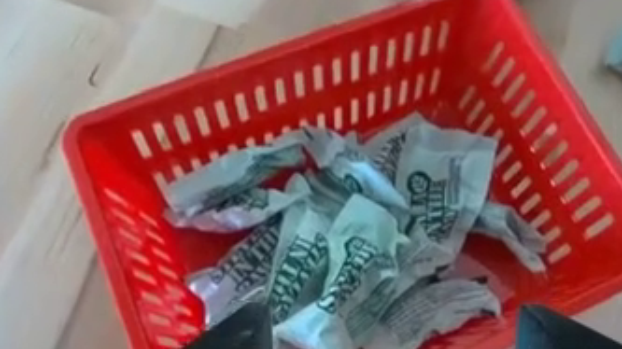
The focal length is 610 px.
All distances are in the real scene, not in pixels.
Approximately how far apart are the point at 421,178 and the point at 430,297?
4.1 centimetres

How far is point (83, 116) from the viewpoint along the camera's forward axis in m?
0.18

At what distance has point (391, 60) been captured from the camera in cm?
22.1

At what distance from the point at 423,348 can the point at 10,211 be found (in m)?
0.16

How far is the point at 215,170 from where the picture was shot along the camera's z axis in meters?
0.21

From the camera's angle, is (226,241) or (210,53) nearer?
(226,241)

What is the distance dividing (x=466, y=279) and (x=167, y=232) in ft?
0.36

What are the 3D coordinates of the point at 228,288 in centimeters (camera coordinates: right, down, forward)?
(-2.8, 3.9, 20.5)

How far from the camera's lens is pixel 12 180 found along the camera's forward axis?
24.0 centimetres

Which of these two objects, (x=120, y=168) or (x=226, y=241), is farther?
(x=226, y=241)

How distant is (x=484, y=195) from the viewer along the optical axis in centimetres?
21.0

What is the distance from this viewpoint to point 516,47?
20.5cm

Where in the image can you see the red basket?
(169, 163)

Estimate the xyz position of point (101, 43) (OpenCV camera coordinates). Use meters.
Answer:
(-0.088, -0.055, 0.266)

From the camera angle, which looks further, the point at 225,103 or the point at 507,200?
the point at 507,200

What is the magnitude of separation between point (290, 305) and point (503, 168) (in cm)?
10.3

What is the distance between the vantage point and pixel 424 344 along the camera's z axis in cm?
19.6

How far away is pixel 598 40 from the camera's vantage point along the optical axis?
268 millimetres
